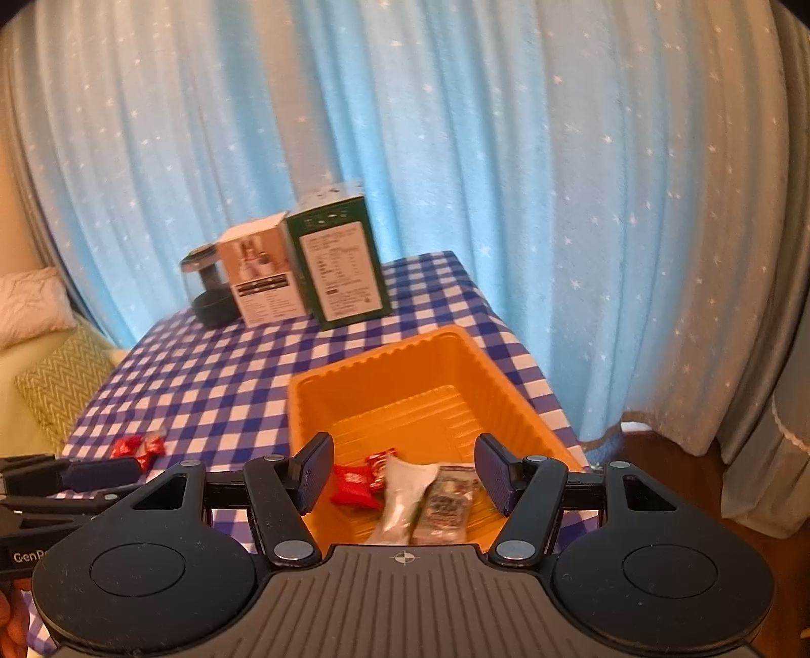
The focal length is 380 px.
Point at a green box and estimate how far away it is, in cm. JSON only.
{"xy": [330, 238], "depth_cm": 55.0}
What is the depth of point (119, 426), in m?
0.514
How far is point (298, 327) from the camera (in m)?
0.667
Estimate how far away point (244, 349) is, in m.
0.638
